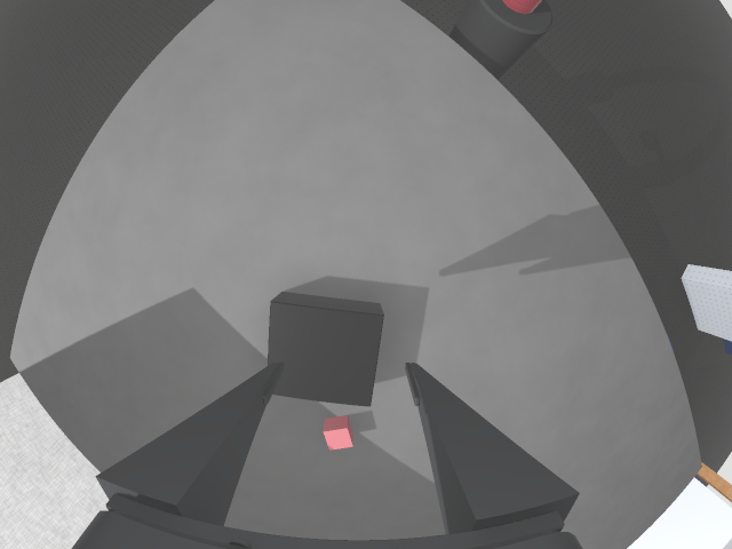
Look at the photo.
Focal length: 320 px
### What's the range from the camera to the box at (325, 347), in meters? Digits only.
0.233

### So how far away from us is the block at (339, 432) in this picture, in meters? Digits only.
0.263

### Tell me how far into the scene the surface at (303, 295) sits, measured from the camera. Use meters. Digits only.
0.262

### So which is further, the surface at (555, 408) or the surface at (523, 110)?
surface at (555, 408)

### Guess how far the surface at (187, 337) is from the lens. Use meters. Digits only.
0.270

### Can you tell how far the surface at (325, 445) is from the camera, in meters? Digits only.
0.289

